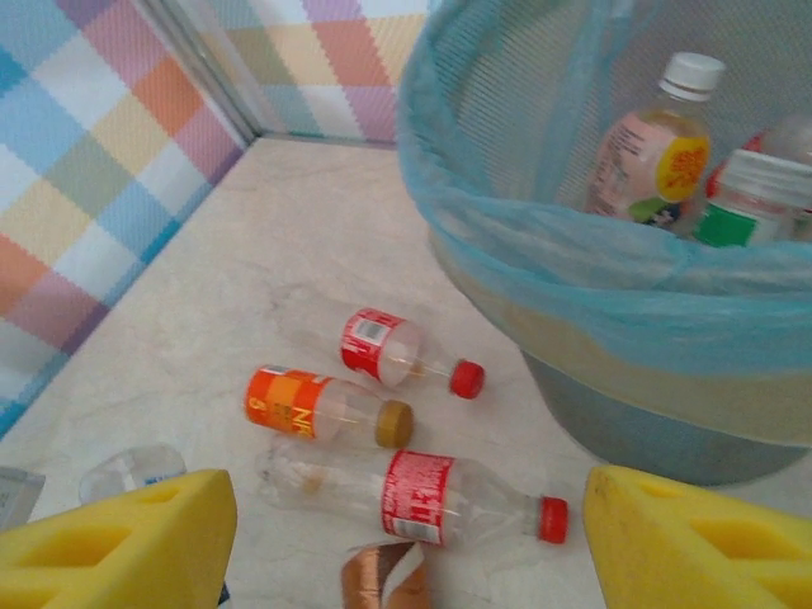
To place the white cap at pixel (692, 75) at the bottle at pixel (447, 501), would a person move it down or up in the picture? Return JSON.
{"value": "down"}
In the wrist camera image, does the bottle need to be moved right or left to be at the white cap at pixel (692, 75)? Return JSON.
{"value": "right"}
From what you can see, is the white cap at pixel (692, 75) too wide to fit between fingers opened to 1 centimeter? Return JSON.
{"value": true}
